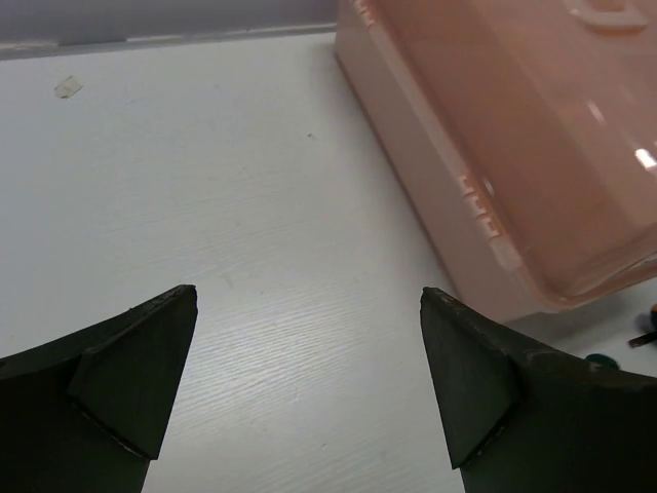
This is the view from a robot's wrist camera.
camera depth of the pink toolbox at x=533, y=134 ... 26.3 cm.
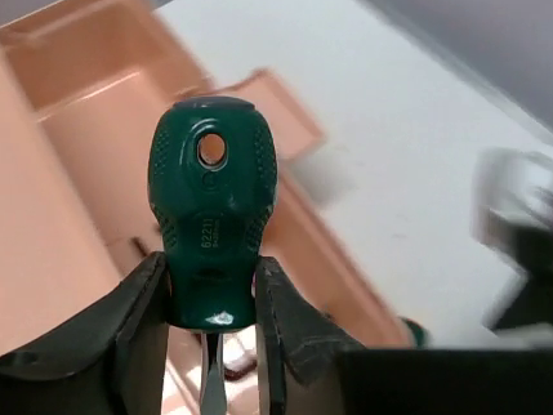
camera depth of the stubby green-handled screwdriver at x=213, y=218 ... 12.6 cm.
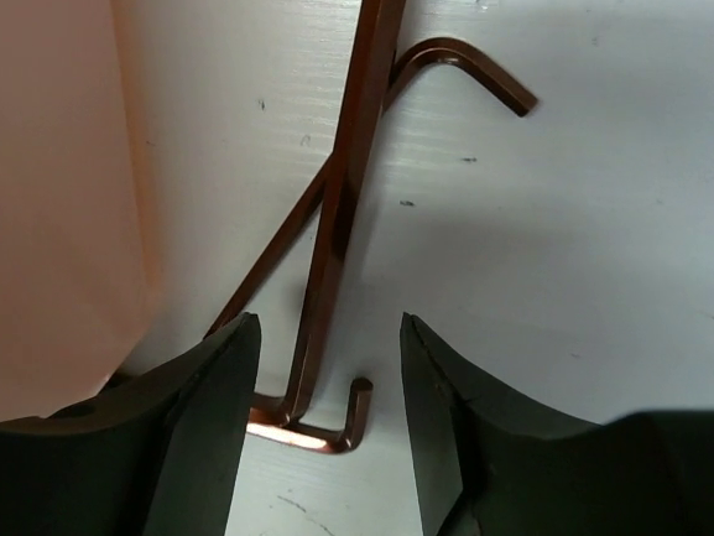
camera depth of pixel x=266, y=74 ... 13.7 cm.
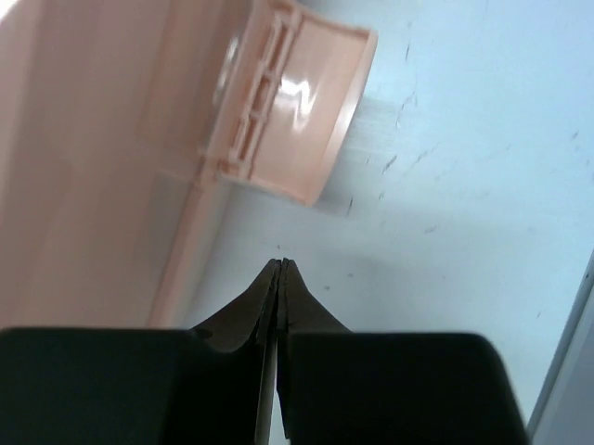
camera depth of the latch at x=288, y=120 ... 17.8 cm.
